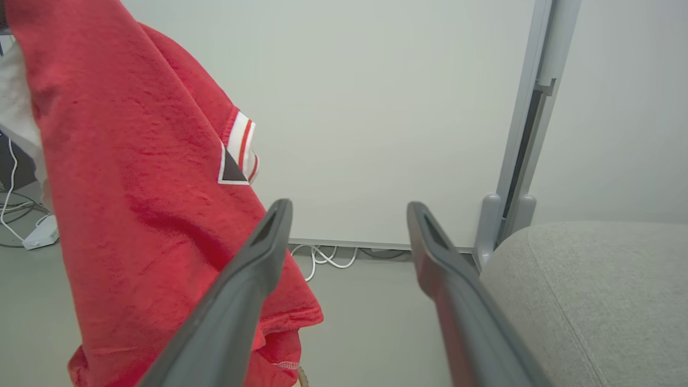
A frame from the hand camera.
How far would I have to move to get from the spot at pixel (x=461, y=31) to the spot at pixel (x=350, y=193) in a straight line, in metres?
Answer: 0.421 m
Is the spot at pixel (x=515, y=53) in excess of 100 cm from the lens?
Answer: no
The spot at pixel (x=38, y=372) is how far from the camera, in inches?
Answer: 22.8 in
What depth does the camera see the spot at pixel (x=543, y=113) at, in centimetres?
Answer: 57.8 cm
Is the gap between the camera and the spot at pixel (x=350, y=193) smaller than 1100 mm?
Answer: yes
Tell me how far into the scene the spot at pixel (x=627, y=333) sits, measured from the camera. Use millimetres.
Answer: 228 mm
